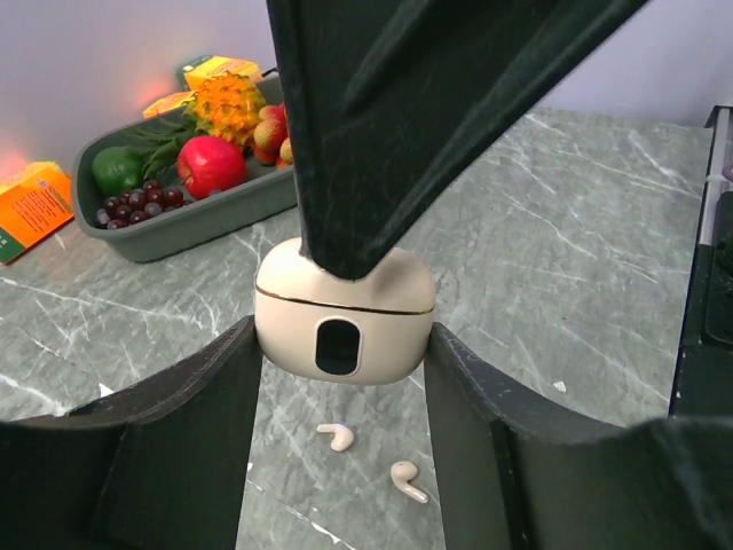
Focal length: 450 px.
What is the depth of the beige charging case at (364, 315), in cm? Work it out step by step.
Physical size ≈ 5.2 cm
Opposite edges: (255, 304), (430, 322)
Size in the image = sqrt((430 - 255)^2 + (322 - 304)^2) = 176 px
Distance = focal length * physical size / size in the image = 450 * 5.2 / 176 = 13.3 cm
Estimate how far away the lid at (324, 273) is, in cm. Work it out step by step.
Physical size ≈ 5.2 cm
Opposite edges: (260, 267), (434, 285)
Size in the image = sqrt((434 - 260)^2 + (285 - 267)^2) = 175 px
Distance = focal length * physical size / size in the image = 450 * 5.2 / 175 = 13.4 cm
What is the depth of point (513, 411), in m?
0.08
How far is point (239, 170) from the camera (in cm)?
53.9
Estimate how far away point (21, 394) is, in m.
0.41
